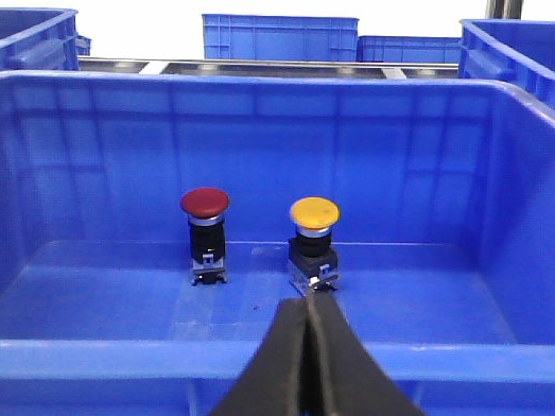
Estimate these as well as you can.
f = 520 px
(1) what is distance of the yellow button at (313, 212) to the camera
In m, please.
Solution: 0.39 m
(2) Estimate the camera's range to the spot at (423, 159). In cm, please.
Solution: 44 cm
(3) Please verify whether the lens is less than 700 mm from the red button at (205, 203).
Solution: yes
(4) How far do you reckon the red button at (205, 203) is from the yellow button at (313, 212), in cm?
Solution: 9 cm
